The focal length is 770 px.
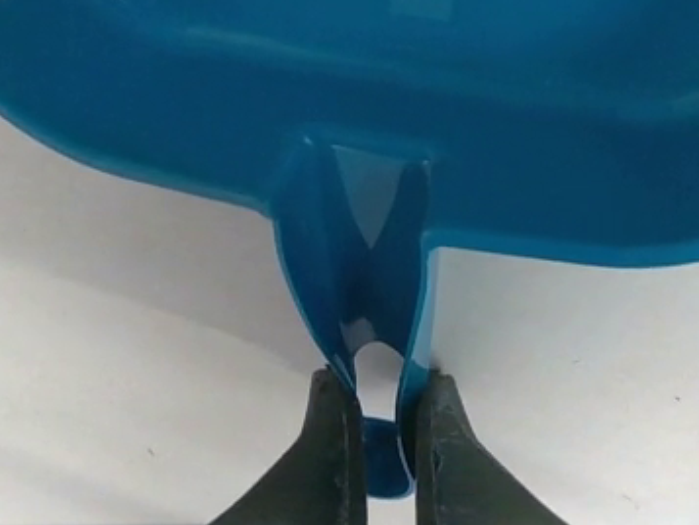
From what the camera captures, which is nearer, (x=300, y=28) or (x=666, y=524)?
(x=300, y=28)

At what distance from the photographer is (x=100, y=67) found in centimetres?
12.2

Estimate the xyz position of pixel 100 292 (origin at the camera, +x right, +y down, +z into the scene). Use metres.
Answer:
(-0.053, 0.007, 0.167)

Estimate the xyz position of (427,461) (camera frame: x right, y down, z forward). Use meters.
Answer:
(0.010, 0.026, 0.100)

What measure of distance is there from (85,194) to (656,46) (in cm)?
10.3

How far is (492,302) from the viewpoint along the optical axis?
0.13 m

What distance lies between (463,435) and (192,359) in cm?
8.3

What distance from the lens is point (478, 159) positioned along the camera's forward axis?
11.3cm

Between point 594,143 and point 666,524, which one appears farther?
point 666,524

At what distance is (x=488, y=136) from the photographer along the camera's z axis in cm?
11.4

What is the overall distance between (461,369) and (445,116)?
2.06 inches

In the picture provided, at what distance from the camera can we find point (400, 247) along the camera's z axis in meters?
0.12

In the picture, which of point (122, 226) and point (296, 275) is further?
point (122, 226)

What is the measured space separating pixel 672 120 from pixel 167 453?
0.525 feet

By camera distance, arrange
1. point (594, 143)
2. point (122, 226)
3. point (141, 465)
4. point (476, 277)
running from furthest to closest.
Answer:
point (141, 465)
point (122, 226)
point (476, 277)
point (594, 143)

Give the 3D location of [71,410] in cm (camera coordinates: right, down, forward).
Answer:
(-7.5, 4.0, 21.1)

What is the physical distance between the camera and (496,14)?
110 millimetres

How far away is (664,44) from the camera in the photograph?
0.10 metres

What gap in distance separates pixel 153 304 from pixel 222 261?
0.03 meters

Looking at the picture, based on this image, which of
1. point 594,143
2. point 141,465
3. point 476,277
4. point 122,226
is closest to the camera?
point 594,143

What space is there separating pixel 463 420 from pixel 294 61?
0.06 m

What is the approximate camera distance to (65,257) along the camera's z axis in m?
0.16

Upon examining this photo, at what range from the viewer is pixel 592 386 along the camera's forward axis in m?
0.14
